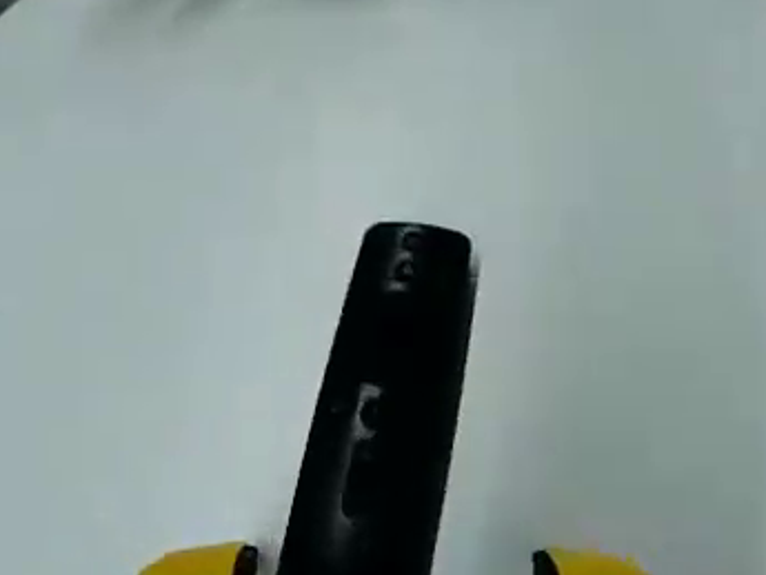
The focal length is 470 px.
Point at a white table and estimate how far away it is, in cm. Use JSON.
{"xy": [736, 258], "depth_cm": 17.9}
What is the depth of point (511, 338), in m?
0.165
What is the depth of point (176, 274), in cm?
18.2
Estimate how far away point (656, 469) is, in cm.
14.1
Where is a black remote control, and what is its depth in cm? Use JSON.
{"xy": [369, 467], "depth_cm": 13.4}
